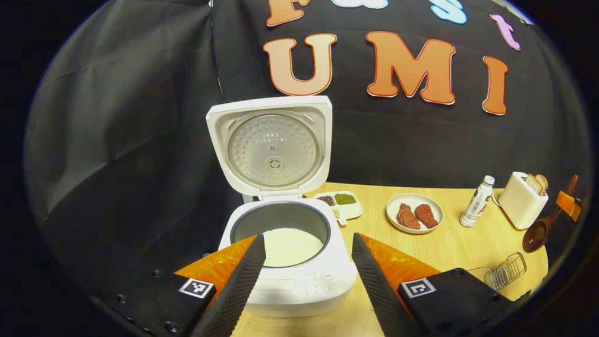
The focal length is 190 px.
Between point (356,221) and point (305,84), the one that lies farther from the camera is point (305,84).
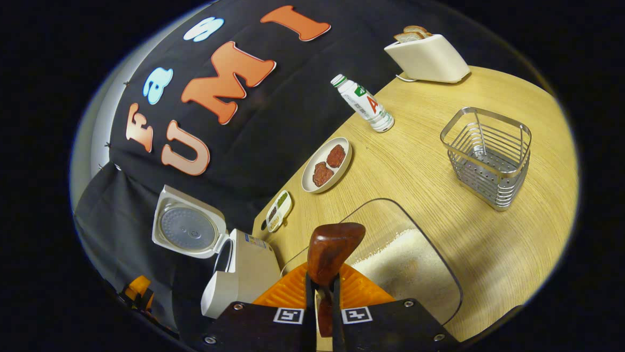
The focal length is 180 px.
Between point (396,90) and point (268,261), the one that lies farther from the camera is point (396,90).
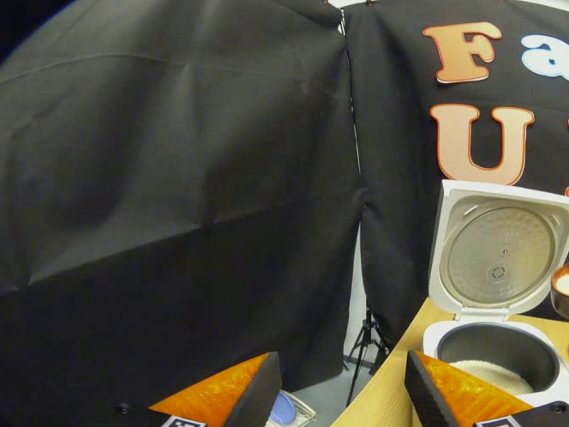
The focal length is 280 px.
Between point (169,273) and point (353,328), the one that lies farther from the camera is point (353,328).
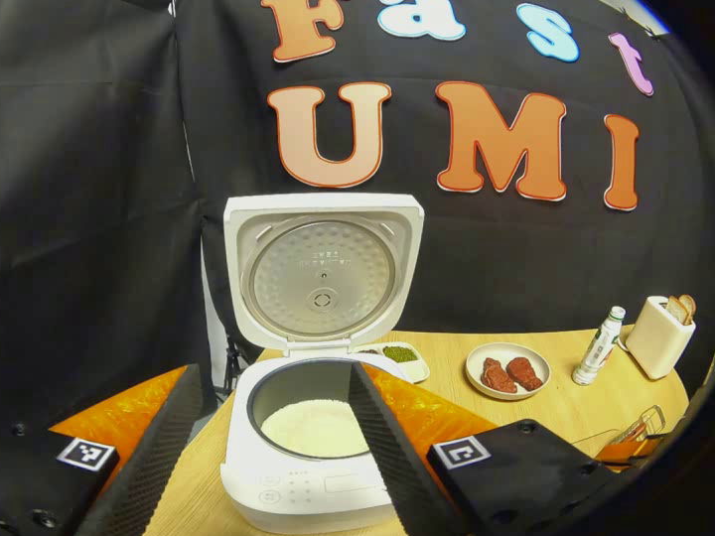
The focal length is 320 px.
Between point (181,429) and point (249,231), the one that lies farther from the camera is point (249,231).
